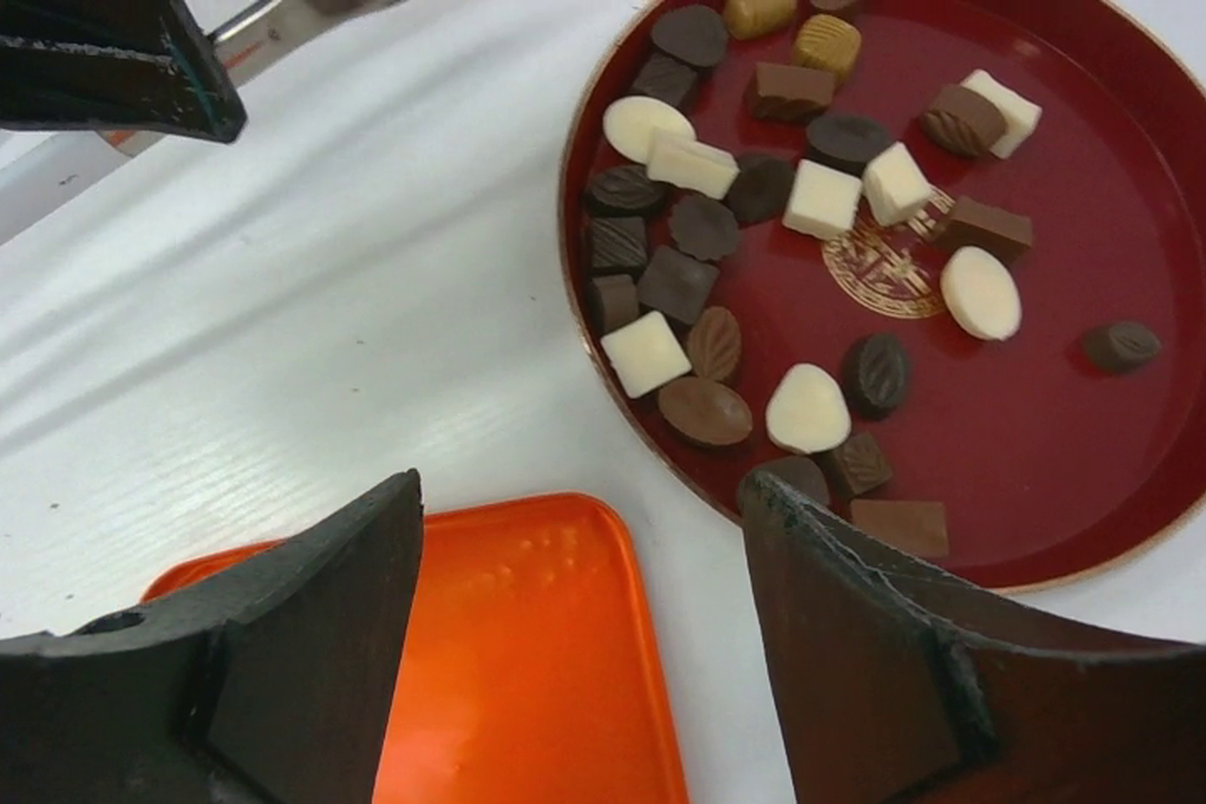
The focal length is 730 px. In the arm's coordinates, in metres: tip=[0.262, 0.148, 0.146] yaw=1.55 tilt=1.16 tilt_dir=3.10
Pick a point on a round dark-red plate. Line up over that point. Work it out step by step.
Round dark-red plate: at (1154, 436)
Going straight down, the gripper lands at: (566, 542)
Offset right in the image ≈ 0.246 m
Offset up in the image ≈ 0.043 m
Image right, in the arm's axes = (cos(yaw), sin(yaw)) = (cos(1.55), sin(1.55)) = (0.021, 1.000)
Image up, in the arm's axes = (-sin(yaw), cos(yaw)) = (-1.000, 0.021)
Move = offset right × image right + offset up × image up = 0.246 × (0.021, 1.000) + 0.043 × (-1.000, 0.021) = (-0.038, 0.247) m
Target = tip + move = (0.262, 0.148) + (-0.038, 0.247) = (0.224, 0.395) m
Distance to move = √((-0.038)² + 0.247²) = 0.250 m
Lined up to begin with (within 0.02 m)? 0.250 ≥ 0.02, so no
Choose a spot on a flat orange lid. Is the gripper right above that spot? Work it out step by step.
Flat orange lid: at (551, 670)
Going straight down, the gripper lands at: (566, 542)
Offset right in the image ≈ -0.005 m
Offset up in the image ≈ -0.046 m
Image right, in the arm's axes = (cos(yaw), sin(yaw)) = (cos(1.55), sin(1.55)) = (0.021, 1.000)
Image up, in the arm's axes = (-sin(yaw), cos(yaw)) = (-1.000, 0.021)
Move = offset right × image right + offset up × image up = -0.005 × (0.021, 1.000) + (-0.046) × (-1.000, 0.021) = (0.046, -0.006) m
Target = tip + move = (0.262, 0.148) + (0.046, -0.006) = (0.308, 0.142) m
Distance to move = √(0.046² + (-0.006)²) = 0.046 m
Lined up (within 0.02 m)? 0.046 ≥ 0.02, so no
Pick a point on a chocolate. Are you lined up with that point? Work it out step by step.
Chocolate: at (819, 198)
Going straight down, the gripper lands at: (566, 542)
Offset right in the image ≈ 0.105 m
Offset up in the image ≈ 0.140 m
Image right, in the arm's axes = (cos(yaw), sin(yaw)) = (cos(1.55), sin(1.55)) = (0.021, 1.000)
Image up, in the arm's axes = (-sin(yaw), cos(yaw)) = (-1.000, 0.021)
Move = offset right × image right + offset up × image up = 0.105 × (0.021, 1.000) + 0.140 × (-1.000, 0.021) = (-0.138, 0.108) m
Target = tip + move = (0.262, 0.148) + (-0.138, 0.108) = (0.124, 0.256) m
Distance to move = √((-0.138)² + 0.108²) = 0.175 m
Lined up (within 0.02 m)? 0.175 ≥ 0.02, so no
